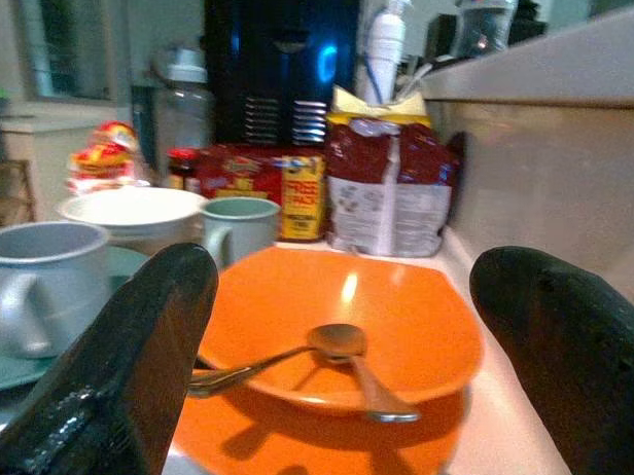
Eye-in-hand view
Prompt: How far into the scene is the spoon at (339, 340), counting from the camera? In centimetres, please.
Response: 30.5 centimeters

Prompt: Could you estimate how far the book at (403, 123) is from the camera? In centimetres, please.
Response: not in view

